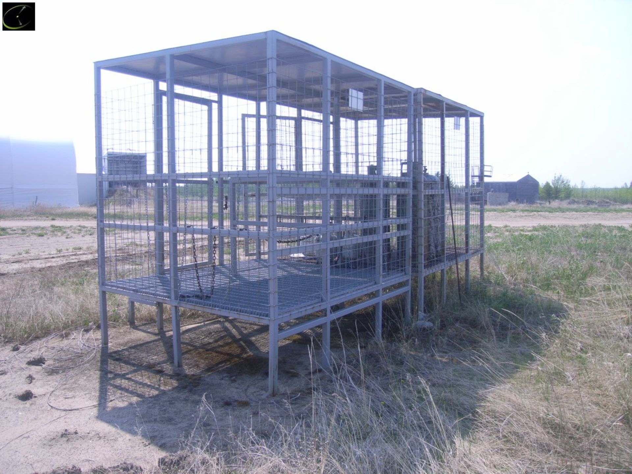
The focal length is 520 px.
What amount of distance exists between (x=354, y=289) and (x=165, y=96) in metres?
3.37

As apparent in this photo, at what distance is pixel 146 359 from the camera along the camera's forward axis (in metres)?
6.00

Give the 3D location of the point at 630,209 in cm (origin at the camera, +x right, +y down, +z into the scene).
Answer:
(2500, -216, 4172)

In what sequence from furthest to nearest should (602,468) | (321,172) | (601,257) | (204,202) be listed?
(601,257), (204,202), (321,172), (602,468)

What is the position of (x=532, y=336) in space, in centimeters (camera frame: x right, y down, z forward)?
(266, 123, 646)

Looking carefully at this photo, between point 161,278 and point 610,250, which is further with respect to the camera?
point 610,250

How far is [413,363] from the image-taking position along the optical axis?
5551 millimetres

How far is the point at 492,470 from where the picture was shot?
3172mm

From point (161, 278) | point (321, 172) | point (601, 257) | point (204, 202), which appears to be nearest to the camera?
point (321, 172)

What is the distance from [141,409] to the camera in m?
4.68

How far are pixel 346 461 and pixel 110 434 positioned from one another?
207 cm

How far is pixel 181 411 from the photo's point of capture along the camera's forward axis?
462 centimetres

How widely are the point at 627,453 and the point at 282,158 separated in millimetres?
4638

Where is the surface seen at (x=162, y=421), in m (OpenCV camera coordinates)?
(-1.29, 1.56, 4.42)

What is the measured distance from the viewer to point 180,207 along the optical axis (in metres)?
7.36

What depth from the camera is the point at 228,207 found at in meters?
7.90

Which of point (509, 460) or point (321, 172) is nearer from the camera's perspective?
point (509, 460)

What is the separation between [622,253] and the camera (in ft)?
38.4

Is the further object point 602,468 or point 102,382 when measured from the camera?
point 102,382

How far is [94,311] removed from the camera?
728cm

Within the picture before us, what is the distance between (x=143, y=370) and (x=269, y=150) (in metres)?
2.84

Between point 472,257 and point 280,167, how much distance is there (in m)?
4.62

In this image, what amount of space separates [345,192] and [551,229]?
1764 cm
